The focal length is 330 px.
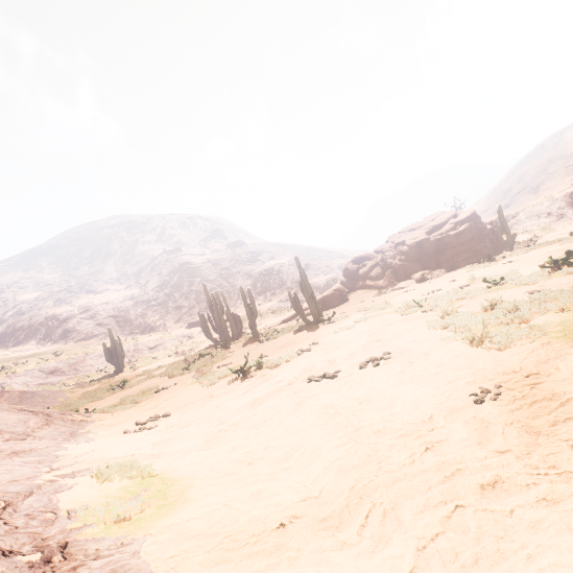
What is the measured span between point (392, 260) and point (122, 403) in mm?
21615

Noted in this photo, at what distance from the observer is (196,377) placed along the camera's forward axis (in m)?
12.1

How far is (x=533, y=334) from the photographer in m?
4.79

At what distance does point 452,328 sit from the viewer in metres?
6.74

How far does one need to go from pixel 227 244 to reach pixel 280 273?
23.2 metres

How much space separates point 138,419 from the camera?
8.40 m

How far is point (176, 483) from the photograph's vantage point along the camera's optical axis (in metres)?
3.58

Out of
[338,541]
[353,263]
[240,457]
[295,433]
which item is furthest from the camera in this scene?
[353,263]

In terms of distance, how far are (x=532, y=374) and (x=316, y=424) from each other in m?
2.59

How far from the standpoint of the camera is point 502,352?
4.63 metres

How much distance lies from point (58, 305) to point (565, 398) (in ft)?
268

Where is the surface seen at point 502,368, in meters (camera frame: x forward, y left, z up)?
(4.05, -2.69, -1.03)

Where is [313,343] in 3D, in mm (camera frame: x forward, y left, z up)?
(11379, -941, -1995)

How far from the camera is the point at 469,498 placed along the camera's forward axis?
86.0 inches

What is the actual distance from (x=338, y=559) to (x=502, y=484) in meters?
1.21

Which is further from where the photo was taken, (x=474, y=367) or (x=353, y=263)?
(x=353, y=263)

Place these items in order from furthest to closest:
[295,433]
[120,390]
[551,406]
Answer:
[120,390] > [295,433] > [551,406]

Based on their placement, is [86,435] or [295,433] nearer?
[295,433]

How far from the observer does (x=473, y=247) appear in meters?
24.7

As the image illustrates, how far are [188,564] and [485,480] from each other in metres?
2.10

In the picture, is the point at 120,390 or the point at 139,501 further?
the point at 120,390

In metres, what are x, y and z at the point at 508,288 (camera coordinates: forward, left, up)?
(9.50, -6.46, -0.08)

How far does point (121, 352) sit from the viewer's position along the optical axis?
96.2 feet
